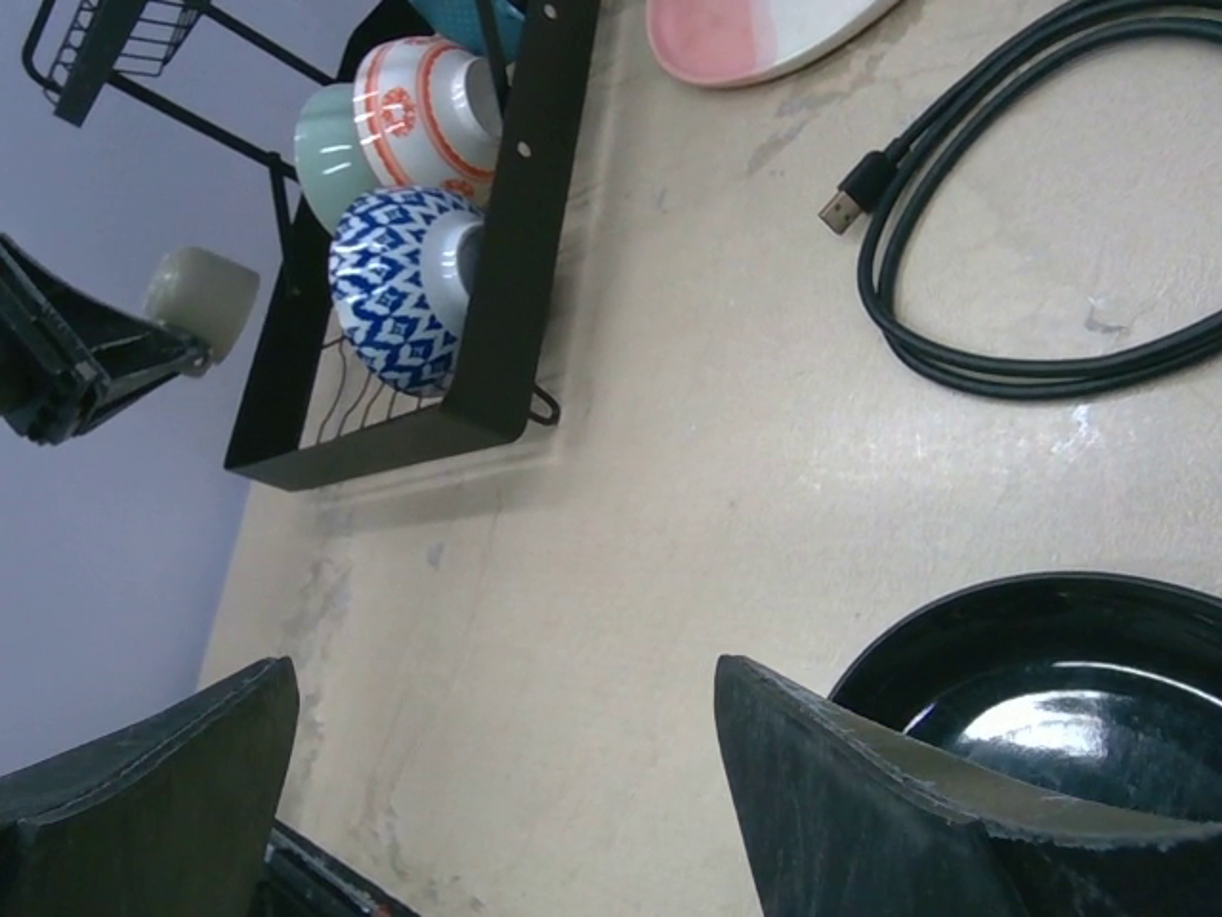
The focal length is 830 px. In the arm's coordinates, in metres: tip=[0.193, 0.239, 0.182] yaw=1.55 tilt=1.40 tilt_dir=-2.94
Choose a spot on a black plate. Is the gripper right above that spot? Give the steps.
Black plate: pixel (1100, 688)
Where the gripper would land: (961, 785)
Offset right in the picture ≈ 0.044 m
Offset up in the picture ≈ 0.017 m
Picture right, in the arm's axes = (cos(yaw), sin(yaw)) = (cos(1.55), sin(1.55)) = (0.021, 1.000)
Picture up, in the arm's axes = (-sin(yaw), cos(yaw)) = (-1.000, 0.021)
Move = offset right * picture right + offset up * picture up = 0.044 * (0.021, 1.000) + 0.017 * (-1.000, 0.021) = (-0.016, 0.044) m
Goal = tip + move = (0.193, 0.239) + (-0.016, 0.044) = (0.177, 0.283) m
Length of the move = sqrt((-0.016)^2 + 0.044^2) = 0.047 m
Lined up (within 0.02 m)? 0.047 >= 0.02, so no
